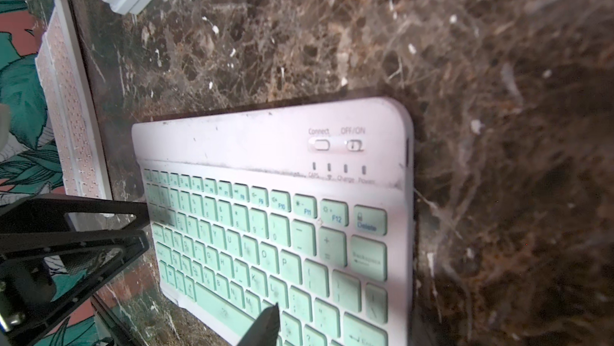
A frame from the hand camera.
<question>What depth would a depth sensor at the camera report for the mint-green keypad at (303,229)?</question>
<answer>roughly 11.1 centimeters</answer>
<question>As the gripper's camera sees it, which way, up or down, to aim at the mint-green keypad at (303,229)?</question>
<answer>up</answer>
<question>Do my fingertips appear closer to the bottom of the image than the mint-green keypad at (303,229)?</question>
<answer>yes</answer>
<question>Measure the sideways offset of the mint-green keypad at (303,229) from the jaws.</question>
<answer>1.7 centimeters to the left</answer>
